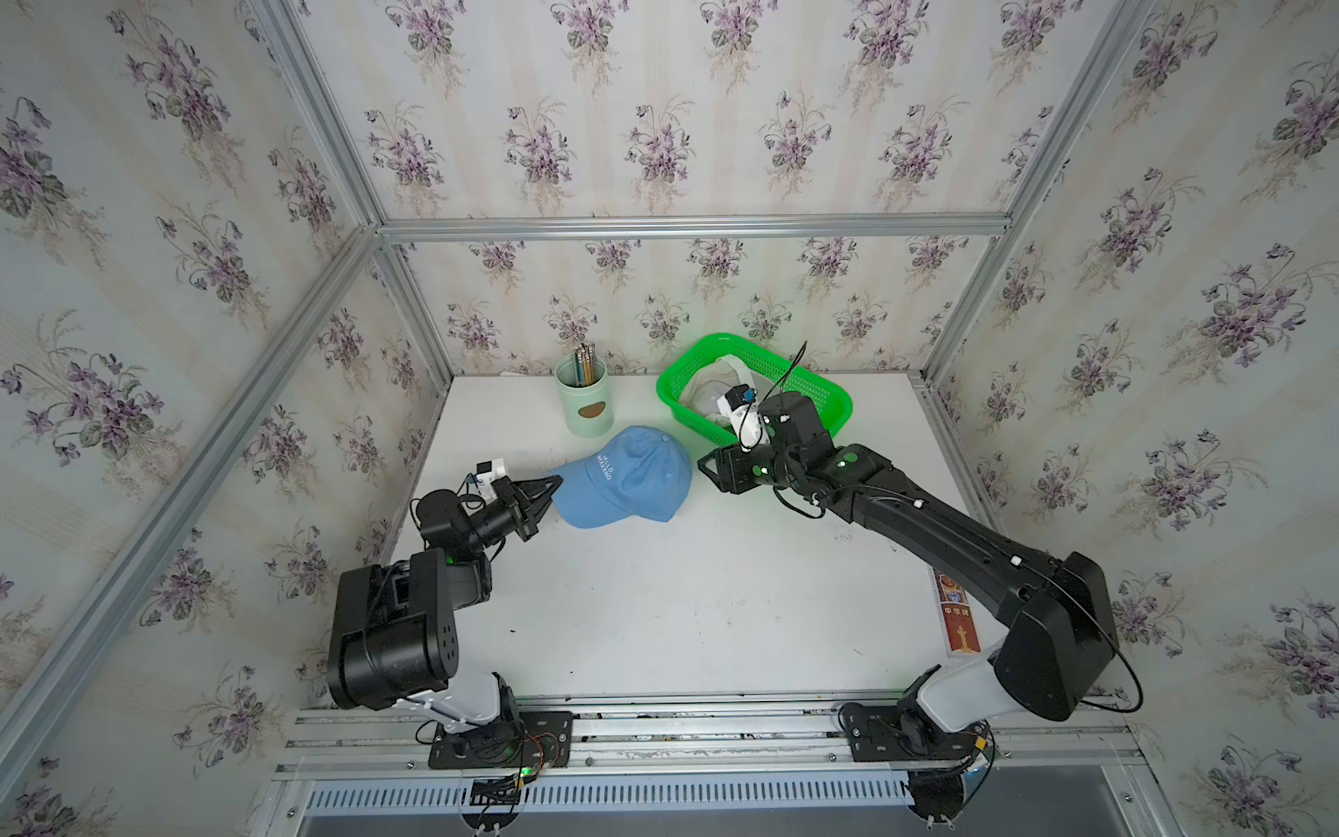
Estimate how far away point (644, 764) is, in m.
0.730
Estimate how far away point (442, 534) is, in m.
0.677
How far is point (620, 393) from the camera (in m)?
1.236
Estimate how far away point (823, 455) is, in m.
0.627
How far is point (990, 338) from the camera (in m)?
1.070
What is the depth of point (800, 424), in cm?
60.6
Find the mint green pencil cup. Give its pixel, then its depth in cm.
(590, 410), 103.4 cm
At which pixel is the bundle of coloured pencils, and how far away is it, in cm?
(584, 356), 102.5 cm
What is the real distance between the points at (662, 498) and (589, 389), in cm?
27.6
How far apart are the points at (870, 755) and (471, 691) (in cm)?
55.9
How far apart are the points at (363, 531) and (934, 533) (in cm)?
94.7
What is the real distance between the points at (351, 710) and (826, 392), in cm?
93.7
